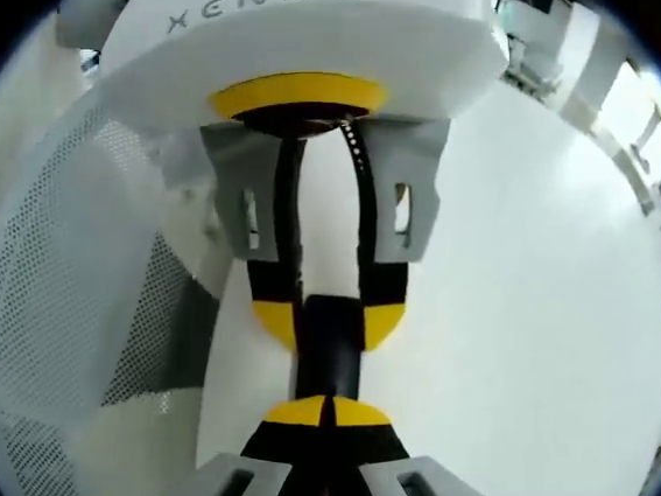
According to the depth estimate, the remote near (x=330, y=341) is 144 millimetres from the camera.
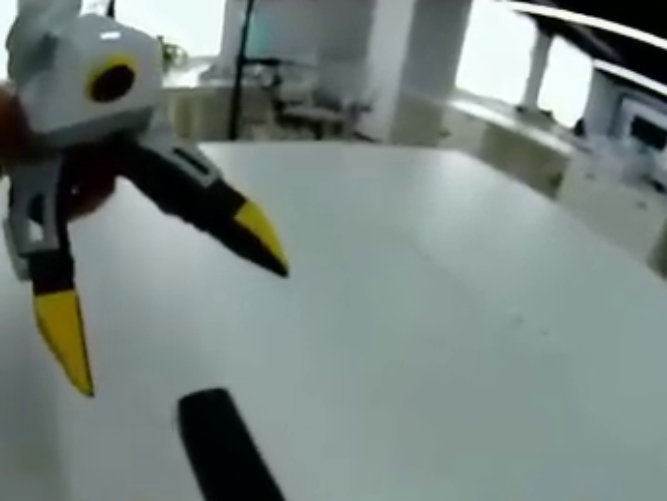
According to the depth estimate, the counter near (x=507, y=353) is 367 millimetres from the camera.
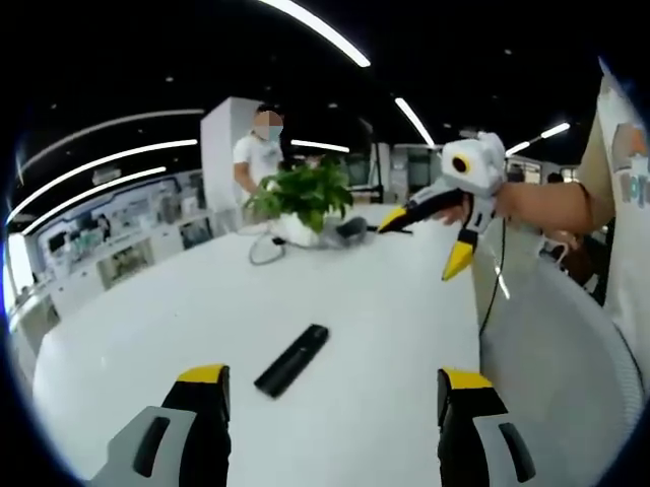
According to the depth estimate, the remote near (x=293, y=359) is 283 millimetres from the camera.
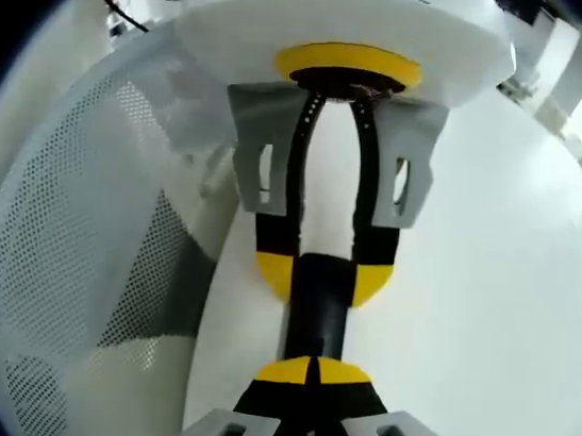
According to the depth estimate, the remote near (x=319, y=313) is 139 millimetres from the camera.
